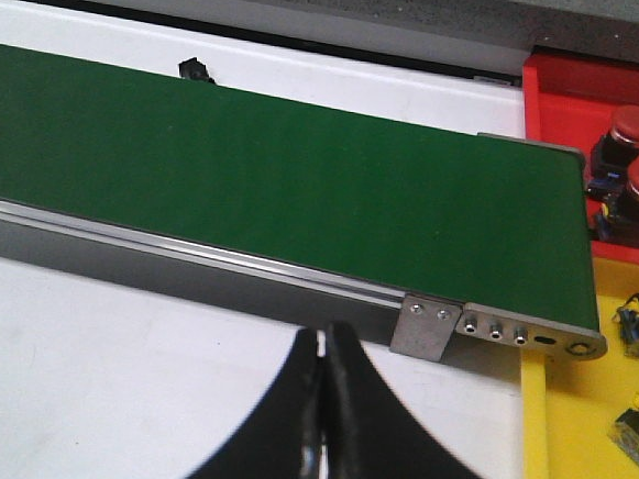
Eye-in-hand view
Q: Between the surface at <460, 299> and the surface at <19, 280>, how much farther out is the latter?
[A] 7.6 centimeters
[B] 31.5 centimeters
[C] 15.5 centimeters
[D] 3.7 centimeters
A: A
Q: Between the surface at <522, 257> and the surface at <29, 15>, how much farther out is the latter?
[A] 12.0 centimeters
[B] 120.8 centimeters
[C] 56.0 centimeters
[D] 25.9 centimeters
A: D
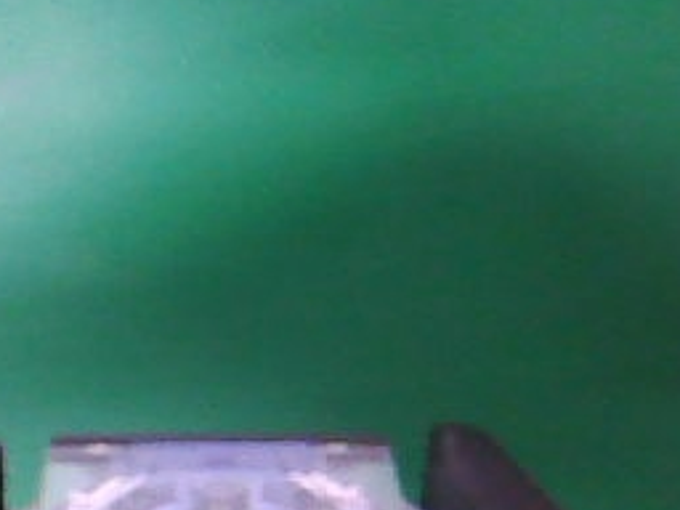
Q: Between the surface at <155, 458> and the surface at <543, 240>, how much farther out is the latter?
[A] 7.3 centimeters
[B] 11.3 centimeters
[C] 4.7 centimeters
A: A
